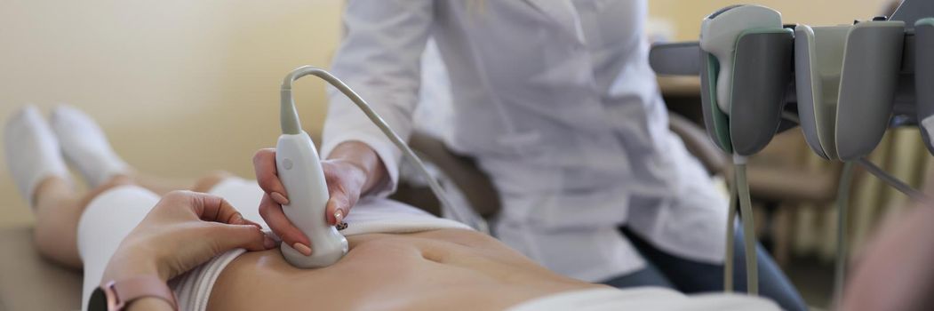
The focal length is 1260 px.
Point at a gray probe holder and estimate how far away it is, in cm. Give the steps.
Location: (847, 86)
Edge pixels: (832, 159), (860, 22)
Size in pixels = √((860 - 832)² + (159 - 22)²) = 140 px
Actual size ≈ 12.5 cm
Depth = focal length · actual size / size in pixels = 1260 · 12.5 / 140 = 112.5 cm
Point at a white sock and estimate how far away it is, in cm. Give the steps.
Location: (86, 146)
Edge pixels: (55, 108), (112, 177)
Size in pixels = √((112 - 55)² + (177 - 108)²) = 89 px
Actual size ≈ 16.6 cm
Depth = focal length · actual size / size in pixels = 1260 · 16.6 / 89 = 235.0 cm
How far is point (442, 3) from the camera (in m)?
1.698
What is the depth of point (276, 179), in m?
1.296
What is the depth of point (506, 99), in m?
1.774
